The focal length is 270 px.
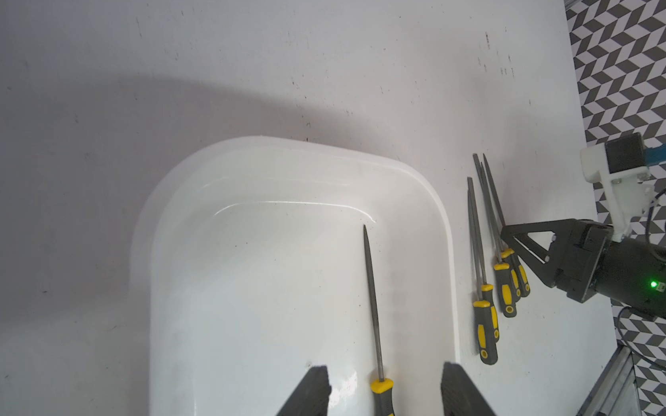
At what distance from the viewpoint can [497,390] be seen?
29.3 centimetres

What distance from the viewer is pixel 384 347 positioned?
22.6 centimetres

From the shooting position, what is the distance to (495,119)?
35.5 cm

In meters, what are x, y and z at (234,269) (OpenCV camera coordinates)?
(-0.062, 0.038, 0.183)

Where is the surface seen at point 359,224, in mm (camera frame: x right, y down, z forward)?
(25, 14, 230)

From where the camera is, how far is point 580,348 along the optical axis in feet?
1.331

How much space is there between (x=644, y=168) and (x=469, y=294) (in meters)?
0.193

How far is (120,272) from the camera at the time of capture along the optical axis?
159 mm

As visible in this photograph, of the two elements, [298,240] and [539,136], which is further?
[539,136]

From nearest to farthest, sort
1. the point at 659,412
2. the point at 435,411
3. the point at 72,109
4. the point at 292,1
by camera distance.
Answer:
the point at 72,109 → the point at 435,411 → the point at 292,1 → the point at 659,412

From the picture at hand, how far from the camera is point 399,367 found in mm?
220

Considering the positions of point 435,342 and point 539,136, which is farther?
point 539,136

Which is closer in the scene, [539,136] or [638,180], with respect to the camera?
[638,180]

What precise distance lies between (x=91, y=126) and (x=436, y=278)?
22.6 centimetres

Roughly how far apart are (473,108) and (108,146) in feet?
1.188

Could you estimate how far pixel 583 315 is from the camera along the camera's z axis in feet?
1.397

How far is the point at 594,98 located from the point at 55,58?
82.8 cm

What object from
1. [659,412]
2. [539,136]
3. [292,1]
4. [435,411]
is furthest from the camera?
[659,412]

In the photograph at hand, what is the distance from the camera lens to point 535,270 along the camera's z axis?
25.5 centimetres

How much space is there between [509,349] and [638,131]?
0.537m

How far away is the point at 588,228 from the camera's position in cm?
21.7

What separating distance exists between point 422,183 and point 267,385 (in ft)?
0.546

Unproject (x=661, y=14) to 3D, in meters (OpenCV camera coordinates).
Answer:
(0.618, -0.345, 0.433)
